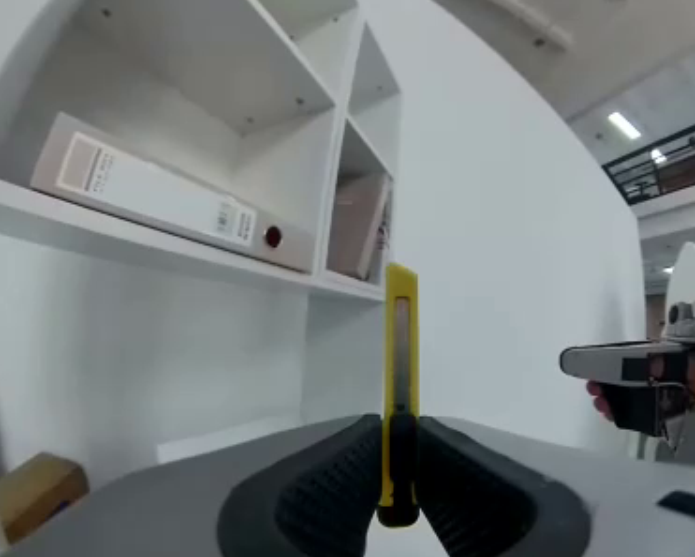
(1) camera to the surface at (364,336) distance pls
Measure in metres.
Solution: 0.699 m
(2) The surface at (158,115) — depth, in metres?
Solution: 0.410 m
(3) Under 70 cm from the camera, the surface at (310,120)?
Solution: yes
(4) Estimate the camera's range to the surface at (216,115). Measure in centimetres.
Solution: 50.0 cm
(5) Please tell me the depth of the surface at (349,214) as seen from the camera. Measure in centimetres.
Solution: 61.7 cm
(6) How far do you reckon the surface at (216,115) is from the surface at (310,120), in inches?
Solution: 7.6 in
